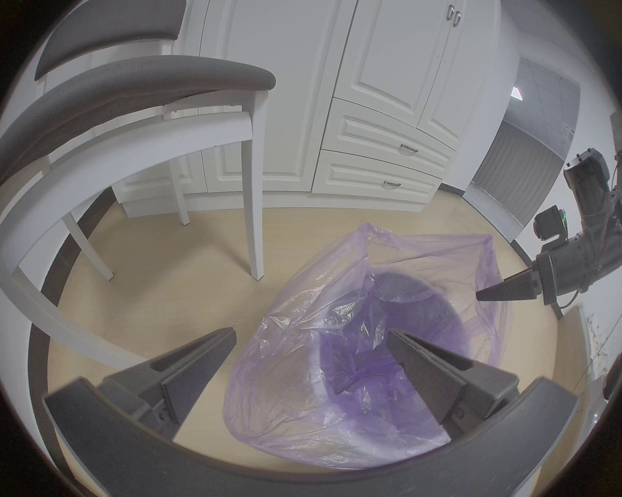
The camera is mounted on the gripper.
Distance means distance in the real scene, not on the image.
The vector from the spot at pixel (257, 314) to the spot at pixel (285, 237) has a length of 28.6 centimeters.
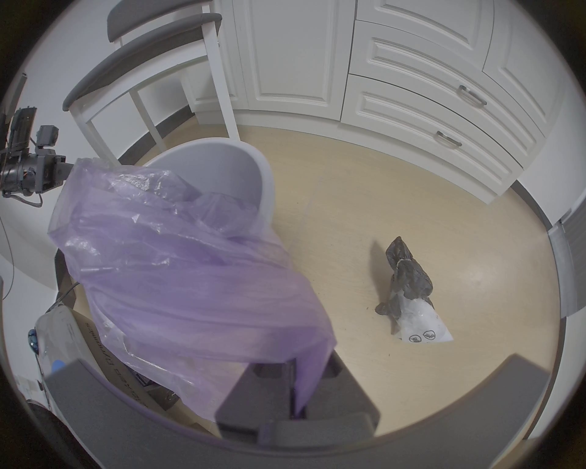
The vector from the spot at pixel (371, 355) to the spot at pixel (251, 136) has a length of 83.0 centimeters.
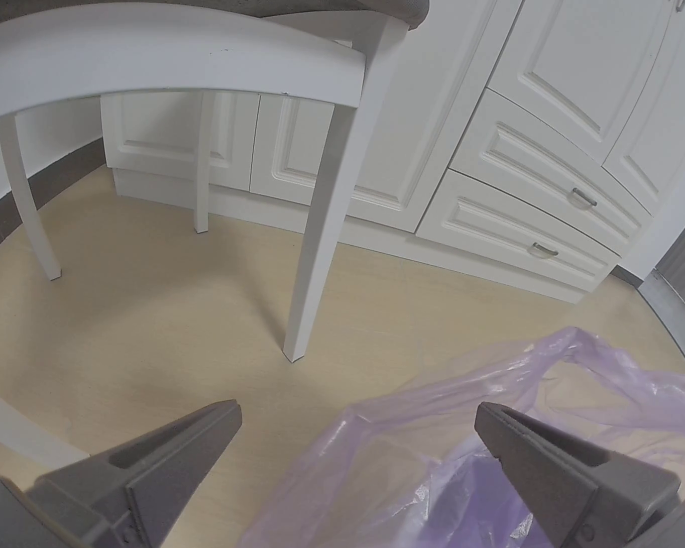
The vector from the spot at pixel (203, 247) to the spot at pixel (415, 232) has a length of 48.9 centimeters.
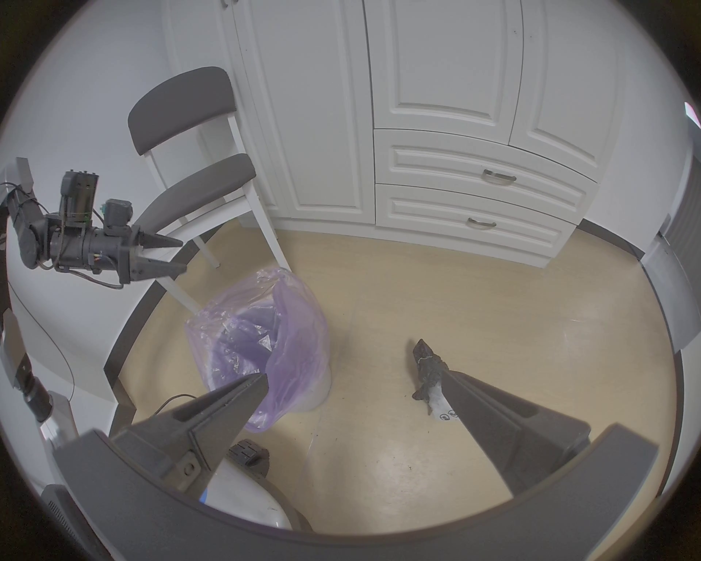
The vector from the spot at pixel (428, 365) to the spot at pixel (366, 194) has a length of 58.3 centimeters.
